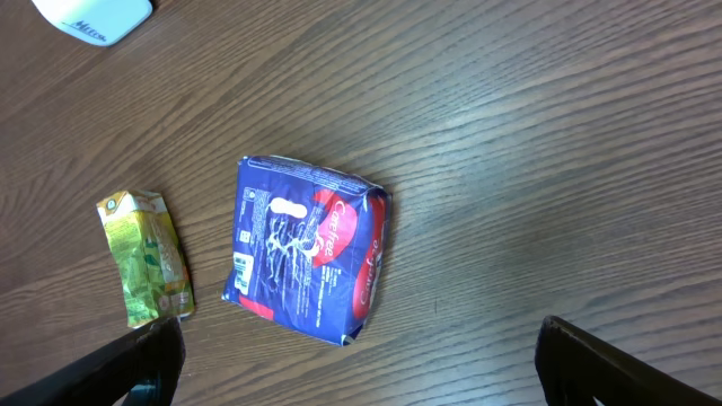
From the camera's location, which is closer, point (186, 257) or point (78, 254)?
point (186, 257)

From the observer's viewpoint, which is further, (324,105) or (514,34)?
(324,105)

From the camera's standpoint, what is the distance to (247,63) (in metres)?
0.349

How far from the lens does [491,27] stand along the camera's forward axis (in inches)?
10.92

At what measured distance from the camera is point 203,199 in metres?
0.376

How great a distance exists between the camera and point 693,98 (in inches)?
9.46

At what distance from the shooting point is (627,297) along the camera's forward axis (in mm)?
260

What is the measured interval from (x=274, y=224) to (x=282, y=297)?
56mm

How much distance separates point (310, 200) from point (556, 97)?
0.195 meters

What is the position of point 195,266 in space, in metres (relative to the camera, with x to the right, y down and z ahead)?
(-0.172, 0.069, 0.387)

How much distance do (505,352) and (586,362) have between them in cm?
24.3

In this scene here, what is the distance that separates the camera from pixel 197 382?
1.301 feet

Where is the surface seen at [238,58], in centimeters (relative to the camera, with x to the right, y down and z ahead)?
(-11.5, -13.9, 35.2)

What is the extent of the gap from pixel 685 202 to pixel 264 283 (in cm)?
30.5

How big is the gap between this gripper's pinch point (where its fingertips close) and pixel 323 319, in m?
0.190

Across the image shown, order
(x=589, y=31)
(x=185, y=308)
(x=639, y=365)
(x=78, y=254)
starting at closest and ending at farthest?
(x=639, y=365), (x=589, y=31), (x=185, y=308), (x=78, y=254)

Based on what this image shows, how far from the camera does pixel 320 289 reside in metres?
0.272

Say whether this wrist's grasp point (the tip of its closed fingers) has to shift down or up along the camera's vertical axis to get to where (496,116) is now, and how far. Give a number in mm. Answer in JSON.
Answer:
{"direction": "up", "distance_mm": 100}

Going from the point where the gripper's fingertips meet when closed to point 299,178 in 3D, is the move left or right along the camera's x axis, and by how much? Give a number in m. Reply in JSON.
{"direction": "left", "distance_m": 0.044}

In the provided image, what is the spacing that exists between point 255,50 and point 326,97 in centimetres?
8.8

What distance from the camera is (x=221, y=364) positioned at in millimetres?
384

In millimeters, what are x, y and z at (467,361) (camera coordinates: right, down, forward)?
(90, 131, 300)

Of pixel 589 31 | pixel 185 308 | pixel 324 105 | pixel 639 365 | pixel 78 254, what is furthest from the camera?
pixel 78 254

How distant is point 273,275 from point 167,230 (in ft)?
0.524

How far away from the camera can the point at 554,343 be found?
0.086 m

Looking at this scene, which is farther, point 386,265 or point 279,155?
point 279,155

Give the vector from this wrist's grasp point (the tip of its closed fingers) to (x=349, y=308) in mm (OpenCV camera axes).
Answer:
(-6, 44, 176)
